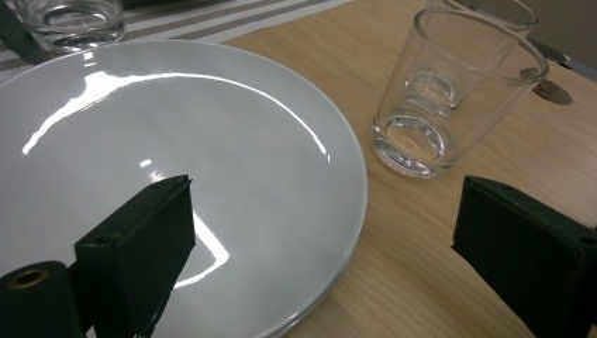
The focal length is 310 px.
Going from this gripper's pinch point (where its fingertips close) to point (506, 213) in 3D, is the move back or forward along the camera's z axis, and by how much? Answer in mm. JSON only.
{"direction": "back", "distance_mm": 37}

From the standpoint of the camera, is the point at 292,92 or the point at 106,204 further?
the point at 292,92

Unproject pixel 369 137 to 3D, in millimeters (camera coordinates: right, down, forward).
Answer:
(53, -23, 225)

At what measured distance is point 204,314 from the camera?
123mm

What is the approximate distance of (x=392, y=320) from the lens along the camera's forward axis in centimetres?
14.7

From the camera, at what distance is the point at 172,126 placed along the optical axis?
0.635 ft

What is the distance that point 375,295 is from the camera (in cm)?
15.4

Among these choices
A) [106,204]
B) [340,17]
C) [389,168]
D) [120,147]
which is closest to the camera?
[106,204]

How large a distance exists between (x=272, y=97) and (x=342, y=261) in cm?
12.7

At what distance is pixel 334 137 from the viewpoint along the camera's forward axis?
192mm

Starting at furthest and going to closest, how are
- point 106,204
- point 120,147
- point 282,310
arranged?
point 120,147
point 106,204
point 282,310

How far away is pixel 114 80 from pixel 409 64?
0.597 feet

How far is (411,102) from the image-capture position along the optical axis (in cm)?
17.6

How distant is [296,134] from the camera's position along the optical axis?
0.201 m

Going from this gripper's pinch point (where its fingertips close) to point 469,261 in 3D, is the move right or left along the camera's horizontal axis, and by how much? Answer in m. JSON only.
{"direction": "right", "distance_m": 0.042}

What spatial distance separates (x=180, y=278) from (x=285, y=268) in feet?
0.155

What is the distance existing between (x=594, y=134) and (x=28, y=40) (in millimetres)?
490

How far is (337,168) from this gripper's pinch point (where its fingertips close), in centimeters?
7.0

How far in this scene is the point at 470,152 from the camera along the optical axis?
23.8 cm

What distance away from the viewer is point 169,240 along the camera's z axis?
76 millimetres

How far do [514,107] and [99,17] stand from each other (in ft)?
1.269

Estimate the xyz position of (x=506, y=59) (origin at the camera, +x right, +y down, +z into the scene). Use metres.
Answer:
(0.129, -0.068, 0.188)

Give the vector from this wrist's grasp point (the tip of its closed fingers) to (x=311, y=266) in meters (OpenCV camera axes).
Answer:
(-0.002, 0.038, 0.026)

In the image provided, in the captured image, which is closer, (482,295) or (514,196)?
(514,196)

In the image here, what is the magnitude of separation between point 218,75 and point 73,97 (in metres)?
0.089

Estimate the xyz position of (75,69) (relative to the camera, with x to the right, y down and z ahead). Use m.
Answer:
(-0.135, -0.060, 0.185)
